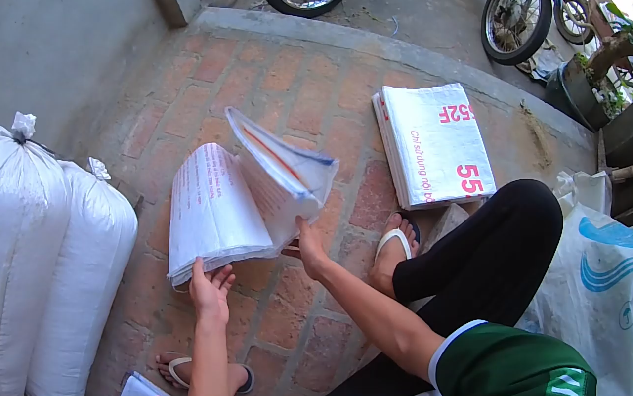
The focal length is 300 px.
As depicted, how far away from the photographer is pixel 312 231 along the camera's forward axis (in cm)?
60.8

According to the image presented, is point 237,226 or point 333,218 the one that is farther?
point 333,218

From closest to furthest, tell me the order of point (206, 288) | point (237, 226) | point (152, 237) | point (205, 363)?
point (205, 363) < point (206, 288) < point (237, 226) < point (152, 237)

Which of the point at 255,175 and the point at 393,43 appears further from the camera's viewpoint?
the point at 393,43

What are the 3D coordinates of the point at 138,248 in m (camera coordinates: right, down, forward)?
(-0.485, 0.147, 0.725)

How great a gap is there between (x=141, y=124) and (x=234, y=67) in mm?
364

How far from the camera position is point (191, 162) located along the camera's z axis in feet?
2.358

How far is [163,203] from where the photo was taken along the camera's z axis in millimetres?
770

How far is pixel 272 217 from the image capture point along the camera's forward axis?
0.682m

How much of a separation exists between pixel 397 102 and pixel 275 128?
0.354 m

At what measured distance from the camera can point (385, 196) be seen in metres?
0.798

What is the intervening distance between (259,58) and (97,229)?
732mm

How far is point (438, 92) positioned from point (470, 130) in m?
0.148

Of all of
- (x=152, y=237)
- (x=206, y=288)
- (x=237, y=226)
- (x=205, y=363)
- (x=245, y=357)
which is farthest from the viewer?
(x=152, y=237)

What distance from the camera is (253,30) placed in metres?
0.954

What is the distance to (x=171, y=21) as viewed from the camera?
92.6cm

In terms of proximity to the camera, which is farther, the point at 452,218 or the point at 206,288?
the point at 452,218

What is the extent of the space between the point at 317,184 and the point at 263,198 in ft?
0.602

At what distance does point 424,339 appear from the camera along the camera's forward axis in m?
0.378

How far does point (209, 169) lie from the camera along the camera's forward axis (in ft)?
2.232

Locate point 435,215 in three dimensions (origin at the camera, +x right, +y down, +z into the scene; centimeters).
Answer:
(32.8, 5.1, 79.0)

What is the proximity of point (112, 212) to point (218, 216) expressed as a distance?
23.4cm

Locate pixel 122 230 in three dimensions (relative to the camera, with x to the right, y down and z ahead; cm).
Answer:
(-41.5, 7.6, 55.7)
